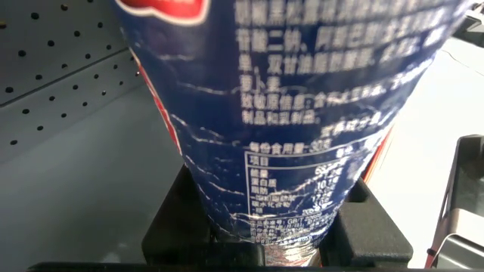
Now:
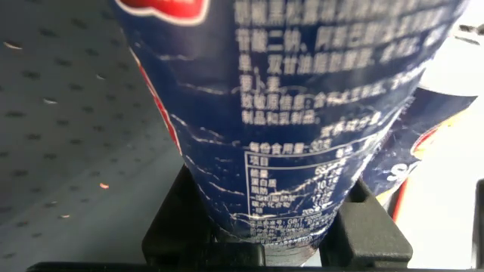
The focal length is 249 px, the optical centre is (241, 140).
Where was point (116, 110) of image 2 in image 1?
[97, 18]
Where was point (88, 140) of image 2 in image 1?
[66, 46]
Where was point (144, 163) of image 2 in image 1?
[129, 89]
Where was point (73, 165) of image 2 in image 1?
[50, 72]
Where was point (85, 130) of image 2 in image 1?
[62, 32]
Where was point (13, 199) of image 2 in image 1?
out of view
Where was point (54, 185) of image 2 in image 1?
[29, 89]
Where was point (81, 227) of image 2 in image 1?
[61, 142]
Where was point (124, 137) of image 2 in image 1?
[106, 53]
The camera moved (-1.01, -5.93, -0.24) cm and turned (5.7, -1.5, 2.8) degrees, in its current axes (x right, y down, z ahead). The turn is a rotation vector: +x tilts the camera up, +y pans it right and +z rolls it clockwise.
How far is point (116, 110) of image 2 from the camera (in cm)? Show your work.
Same point in image 1: (97, 18)
Lens distortion: small
With the camera's turn undone = (97, 18) rotated by (-5.7, 1.5, -2.8) degrees = (106, 55)
Shift in y = 55 − 110 = -55 px
Pixels from centre = 55 − 140 = -85 px
Depth = (focal length × move down − pixels from centre × move ahead) ÷ shift = (249 × (-5.93) − (-85) × (-0.24)) ÷ (-55) = (-1476.57 − 20.4) ÷ (-55) = -1496.97 ÷ (-55) = 27.2 cm
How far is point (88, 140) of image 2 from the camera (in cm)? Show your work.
Same point in image 1: (66, 46)
Lens distortion: small
With the camera's turn undone = (66, 46) rotated by (-5.7, 1.5, -2.8) degrees = (77, 83)
Shift in y = 83 − 140 = -57 px
Pixels from centre = 83 − 140 = -57 px
Depth = (focal length × move down − pixels from centre × move ahead) ÷ shift = (249 × (-5.93) − (-57) × (-0.24)) ÷ (-57) = (-1476.57 − 13.68) ÷ (-57) = -1490.25 ÷ (-57) = 26.1 cm
